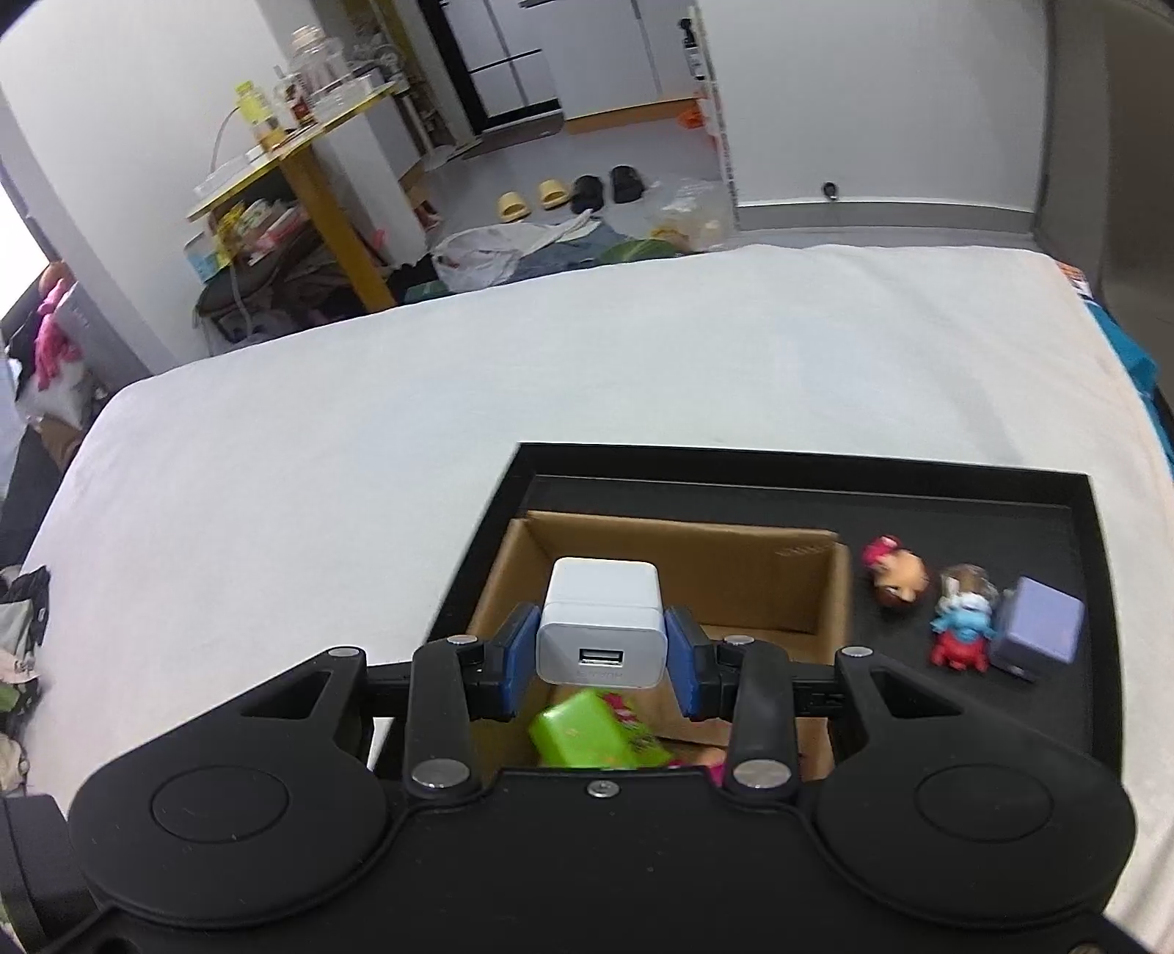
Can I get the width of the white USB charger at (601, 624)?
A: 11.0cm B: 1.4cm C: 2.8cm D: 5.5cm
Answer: C: 2.8cm
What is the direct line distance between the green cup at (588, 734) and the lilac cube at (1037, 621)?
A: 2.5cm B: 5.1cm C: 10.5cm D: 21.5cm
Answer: D: 21.5cm
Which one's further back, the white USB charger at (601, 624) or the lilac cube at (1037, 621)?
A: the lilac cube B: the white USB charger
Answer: A: the lilac cube
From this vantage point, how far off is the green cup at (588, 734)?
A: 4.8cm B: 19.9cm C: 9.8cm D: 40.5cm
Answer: B: 19.9cm
